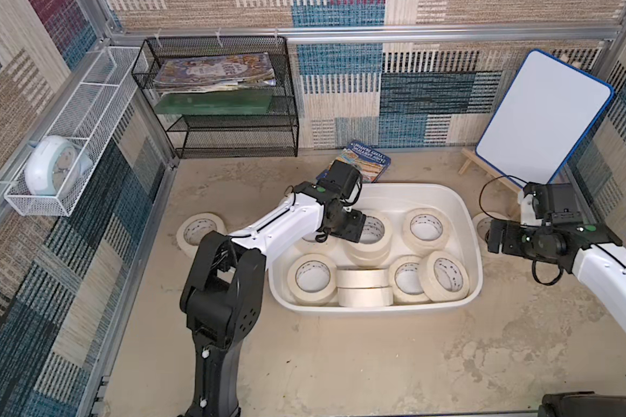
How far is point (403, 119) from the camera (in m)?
1.20
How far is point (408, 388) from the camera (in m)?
0.82
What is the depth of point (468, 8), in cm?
94.7
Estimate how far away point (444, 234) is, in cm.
101.0
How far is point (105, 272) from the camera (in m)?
0.94
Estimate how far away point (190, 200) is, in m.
1.14
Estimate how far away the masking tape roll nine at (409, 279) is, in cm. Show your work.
Opposite edges: (409, 255), (409, 303)
True size ~ 11.3 cm
Size in the image = 303 - 255 = 48 px
Focal length ~ 410 px
Depth = focal length * true size / size in the image = 410 * 11.3 / 48 = 96.5 cm
